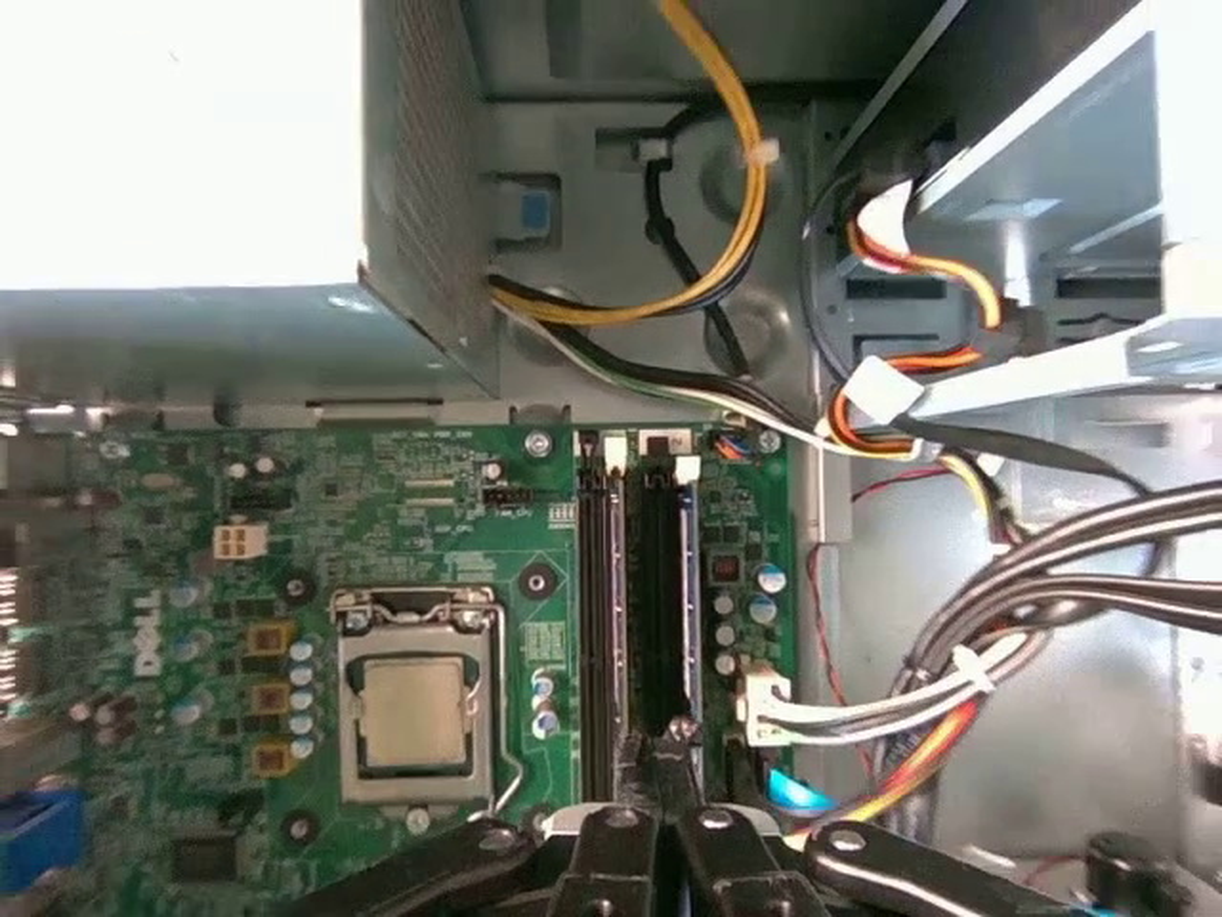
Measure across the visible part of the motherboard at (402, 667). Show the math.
Real size ~ 22.9 cm
Edge pixels: (61, 677), (793, 656)
Size in the image = sqrt((793 - 61)**2 + (677 - 656)**2) = 732 px
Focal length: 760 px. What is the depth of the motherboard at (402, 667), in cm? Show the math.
Distance = focal length * real size / size in the image = 760 * 22.9 / 732 = 23.8 cm
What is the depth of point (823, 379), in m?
0.247
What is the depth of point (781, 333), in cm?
25.2
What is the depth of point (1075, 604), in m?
0.178
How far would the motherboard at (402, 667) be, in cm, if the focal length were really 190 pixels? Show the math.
Distance = focal length * real size / size in the image = 190 * 22.9 / 732 = 5.9 cm
